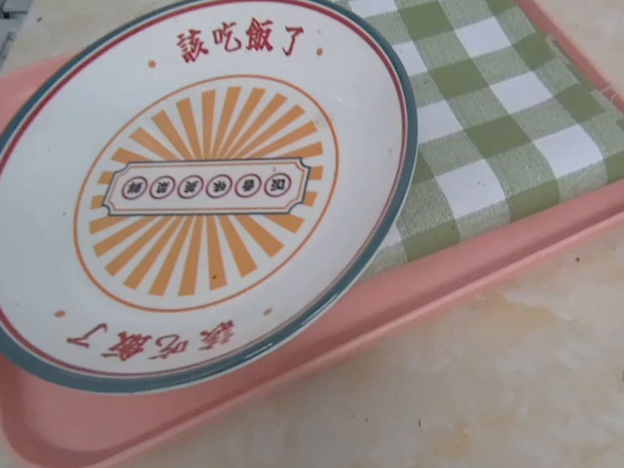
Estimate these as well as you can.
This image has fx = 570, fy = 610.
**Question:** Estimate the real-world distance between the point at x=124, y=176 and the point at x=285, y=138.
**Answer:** 7.5 centimeters

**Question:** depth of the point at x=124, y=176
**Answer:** 28.3 centimeters

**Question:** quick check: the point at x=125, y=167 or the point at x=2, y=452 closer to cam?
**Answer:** the point at x=2, y=452

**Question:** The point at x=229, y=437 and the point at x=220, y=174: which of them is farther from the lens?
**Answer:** the point at x=220, y=174

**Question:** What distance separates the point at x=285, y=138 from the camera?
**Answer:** 26.9 centimeters

